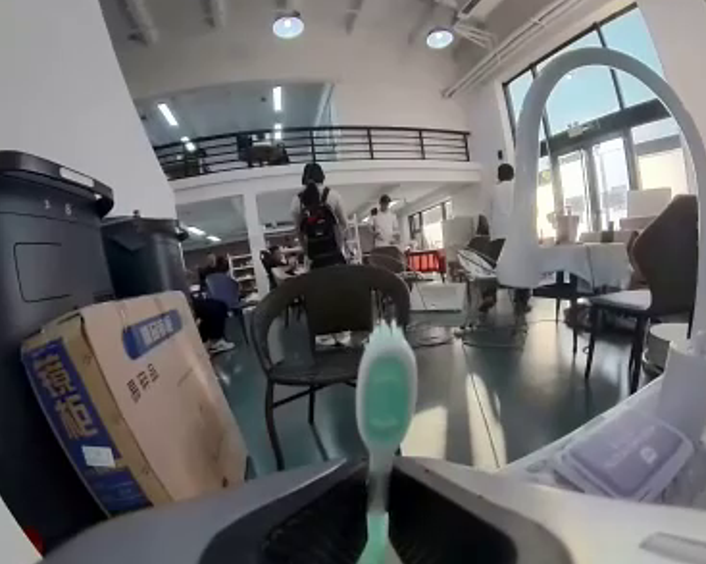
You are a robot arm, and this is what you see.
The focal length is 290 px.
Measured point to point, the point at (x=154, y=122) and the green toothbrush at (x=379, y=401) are 7.16 m apart.
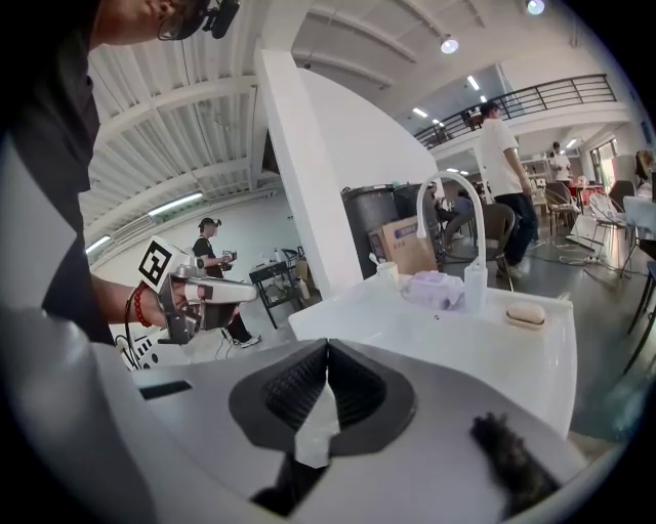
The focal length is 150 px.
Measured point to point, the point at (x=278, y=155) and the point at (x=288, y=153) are 0.20 m apart.
